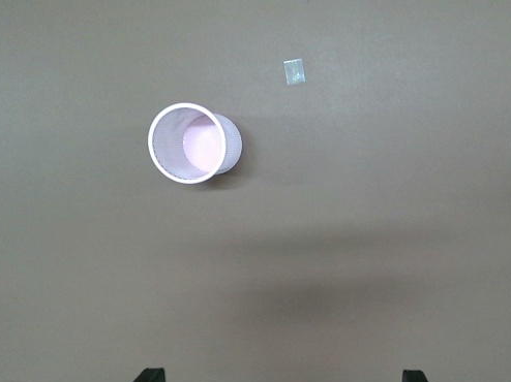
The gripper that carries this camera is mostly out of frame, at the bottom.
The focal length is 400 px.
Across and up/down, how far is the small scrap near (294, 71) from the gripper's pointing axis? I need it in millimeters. It's 11 millimeters left and 232 millimeters up in the gripper's frame.
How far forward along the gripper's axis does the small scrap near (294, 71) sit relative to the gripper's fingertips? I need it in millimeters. That'd be 373 millimeters.
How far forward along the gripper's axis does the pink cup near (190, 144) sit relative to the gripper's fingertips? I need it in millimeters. That'd be 386 millimeters.
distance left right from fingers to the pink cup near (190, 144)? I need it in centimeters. From here, 15.1 centimeters left.
